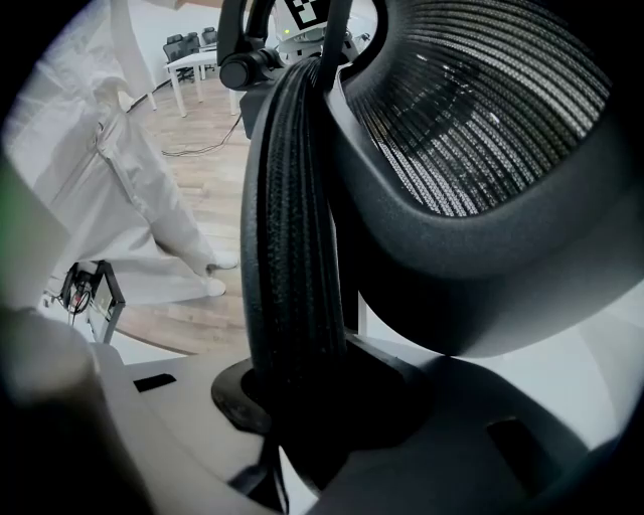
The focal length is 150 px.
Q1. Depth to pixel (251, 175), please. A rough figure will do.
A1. Approx. 0.09 m

